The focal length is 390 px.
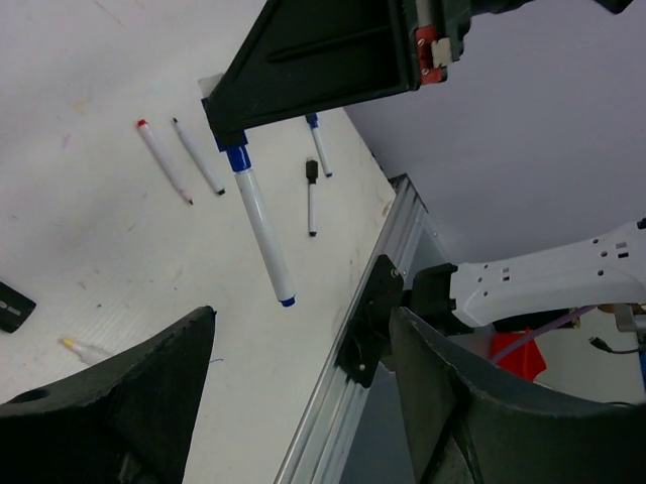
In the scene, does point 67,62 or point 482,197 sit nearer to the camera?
point 67,62

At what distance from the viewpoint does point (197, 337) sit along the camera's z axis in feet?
0.41

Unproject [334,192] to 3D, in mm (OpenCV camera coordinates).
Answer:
(8, -77, 572)

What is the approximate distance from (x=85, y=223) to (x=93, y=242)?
16mm

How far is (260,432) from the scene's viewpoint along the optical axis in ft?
1.31

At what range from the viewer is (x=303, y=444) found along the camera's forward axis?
1.430 ft

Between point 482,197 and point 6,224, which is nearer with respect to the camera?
point 6,224

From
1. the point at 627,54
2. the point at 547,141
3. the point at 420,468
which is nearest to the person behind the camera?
the point at 420,468

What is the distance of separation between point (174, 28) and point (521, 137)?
51.1 cm

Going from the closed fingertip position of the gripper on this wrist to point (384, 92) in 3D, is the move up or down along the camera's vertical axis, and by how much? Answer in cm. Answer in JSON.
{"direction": "up", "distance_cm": 8.2}

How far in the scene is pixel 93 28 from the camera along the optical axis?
34.5cm

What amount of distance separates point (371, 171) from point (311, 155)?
151 millimetres

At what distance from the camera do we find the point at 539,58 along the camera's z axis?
0.53 meters

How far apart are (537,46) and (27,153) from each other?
589mm

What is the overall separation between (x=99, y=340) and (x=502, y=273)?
0.39 metres

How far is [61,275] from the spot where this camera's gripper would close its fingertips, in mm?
239

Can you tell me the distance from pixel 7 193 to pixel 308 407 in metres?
0.35

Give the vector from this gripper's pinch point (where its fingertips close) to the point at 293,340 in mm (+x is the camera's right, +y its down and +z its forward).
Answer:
(-34, 86, 309)

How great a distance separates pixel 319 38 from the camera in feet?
0.48

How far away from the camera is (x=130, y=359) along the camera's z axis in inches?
3.63

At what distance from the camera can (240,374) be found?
15.51 inches

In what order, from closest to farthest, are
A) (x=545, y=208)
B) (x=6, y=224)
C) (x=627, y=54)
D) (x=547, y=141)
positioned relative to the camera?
(x=6, y=224) → (x=627, y=54) → (x=547, y=141) → (x=545, y=208)

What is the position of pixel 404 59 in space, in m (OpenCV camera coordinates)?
(0.027, -0.067, 0.142)

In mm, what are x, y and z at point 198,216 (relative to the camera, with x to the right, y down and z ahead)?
(-130, -29, 391)

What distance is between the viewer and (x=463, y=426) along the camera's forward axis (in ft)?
0.26

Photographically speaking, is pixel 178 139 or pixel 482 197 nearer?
pixel 178 139

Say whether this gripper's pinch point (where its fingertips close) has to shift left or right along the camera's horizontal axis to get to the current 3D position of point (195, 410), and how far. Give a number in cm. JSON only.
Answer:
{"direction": "left", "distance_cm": 3.4}
